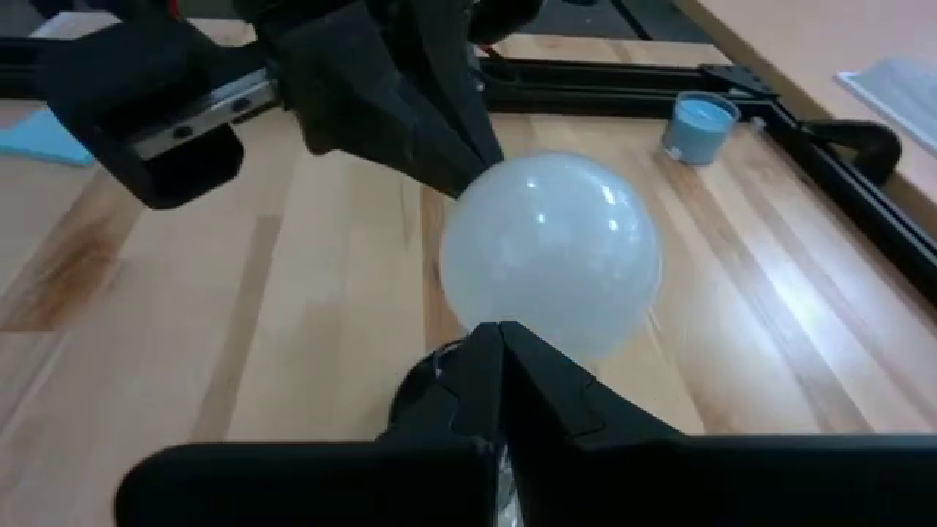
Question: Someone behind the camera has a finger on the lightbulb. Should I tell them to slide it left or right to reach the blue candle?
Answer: right

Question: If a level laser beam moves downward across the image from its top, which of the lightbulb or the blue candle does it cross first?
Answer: the blue candle

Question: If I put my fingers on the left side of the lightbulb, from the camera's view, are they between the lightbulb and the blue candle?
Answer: no

